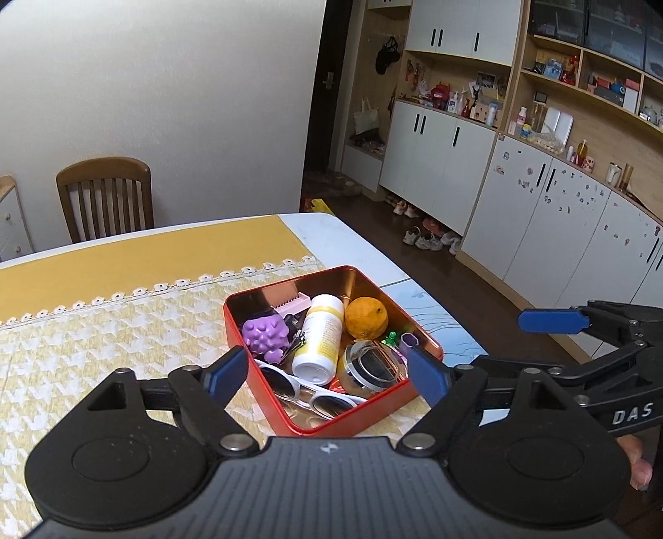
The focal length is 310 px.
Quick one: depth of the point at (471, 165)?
1854 mm

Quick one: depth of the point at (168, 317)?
373 mm

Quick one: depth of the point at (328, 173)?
3147 mm

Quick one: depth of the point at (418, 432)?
61 mm

